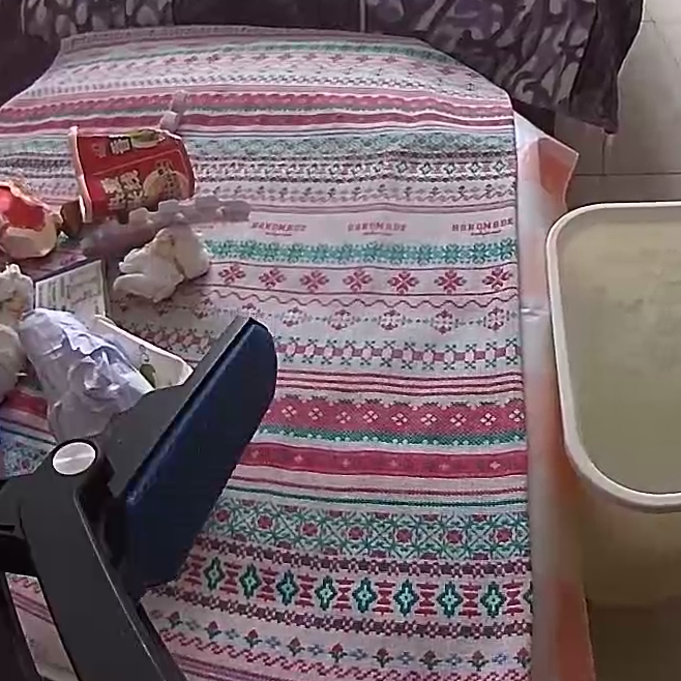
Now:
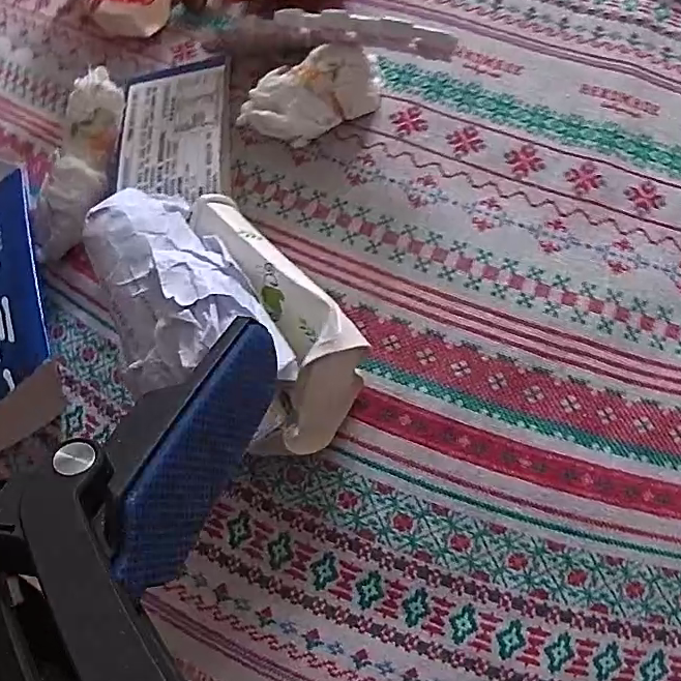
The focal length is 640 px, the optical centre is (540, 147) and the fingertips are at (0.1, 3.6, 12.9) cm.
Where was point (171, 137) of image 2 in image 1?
[69, 307]
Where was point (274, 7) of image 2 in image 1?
[128, 211]
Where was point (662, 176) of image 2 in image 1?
[414, 266]
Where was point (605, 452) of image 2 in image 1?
[404, 443]
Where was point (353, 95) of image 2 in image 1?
[189, 258]
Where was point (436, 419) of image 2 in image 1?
[275, 447]
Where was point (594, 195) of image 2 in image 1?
[366, 288]
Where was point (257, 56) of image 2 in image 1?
[122, 253]
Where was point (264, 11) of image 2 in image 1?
[121, 217]
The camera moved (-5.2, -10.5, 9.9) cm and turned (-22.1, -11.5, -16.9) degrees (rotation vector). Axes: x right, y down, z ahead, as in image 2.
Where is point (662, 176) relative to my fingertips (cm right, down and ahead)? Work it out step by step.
In image 1: (414, 266)
Lens distortion: small
With the camera's turn undone = (414, 266) rotated by (22.1, 11.5, 16.9) degrees = (551, -4)
Parallax in y = -4 − 176 = -180 px
Pixels from centre = -4 − 147 = -151 px
Depth = (focal length × move down − pixels from centre × move ahead) ÷ parallax = (640 × (-10.5) − (-151) × 9.9) ÷ (-180) = (-6720 − (-1494.9)) ÷ (-180) = -5225.1 ÷ (-180) = 29.0 cm
Right of the camera = (x − centre x) × depth ÷ focal length = (662 − 540) × 29.0 ÷ 640 = 5.5 cm
Down from the camera = (y − centre y) × depth ÷ focal length = (176 − 147) × 29.0 ÷ 640 = 1.3 cm
Offset = (right, down, depth) − fingertips = (5.5, 1.3, 29.0) − (0.1, 3.6, 12.9) = (5.4, -2.3, 16.1) cm
Between the fingers? no
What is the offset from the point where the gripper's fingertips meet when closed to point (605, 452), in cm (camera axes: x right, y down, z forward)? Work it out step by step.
In image 1: (404, 443)
Lens distortion: large, but it mostly cancels out here
With the camera's turn undone = (404, 443) rotated by (22.1, 11.5, 16.9) degrees = (503, 148)
Parallax in y = 148 − 452 = -304 px
Pixels from centre = 148 − 147 = 1 px
Depth = (focal length × move down − pixels from centre × move ahead) ÷ parallax = (640 × (-10.5) − 1 × 9.9) ÷ (-304) = (-6720 − 9.9) ÷ (-304) = -6729.9 ÷ (-304) = 22.1 cm
Right of the camera ≈ 2.5 cm
Down from the camera ≈ 11.5 cm
Offset = (right, down, depth) − fingertips = (2.5, 11.5, 22.1) − (0.1, 3.6, 12.9) = (2.4, 7.9, 9.2) cm
Between the fingers? no
